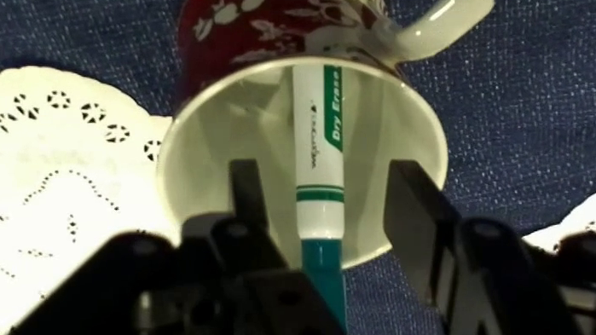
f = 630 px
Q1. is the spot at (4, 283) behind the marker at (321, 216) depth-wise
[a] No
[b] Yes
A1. [b]

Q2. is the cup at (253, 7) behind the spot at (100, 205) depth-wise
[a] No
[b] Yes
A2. [a]

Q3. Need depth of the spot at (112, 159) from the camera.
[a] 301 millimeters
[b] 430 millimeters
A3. [a]

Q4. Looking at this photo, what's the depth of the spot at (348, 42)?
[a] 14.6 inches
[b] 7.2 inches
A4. [b]

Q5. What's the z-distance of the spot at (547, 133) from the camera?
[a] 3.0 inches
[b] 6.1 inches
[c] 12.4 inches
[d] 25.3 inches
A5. [c]

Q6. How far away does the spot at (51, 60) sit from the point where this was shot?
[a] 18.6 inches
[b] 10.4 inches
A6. [b]

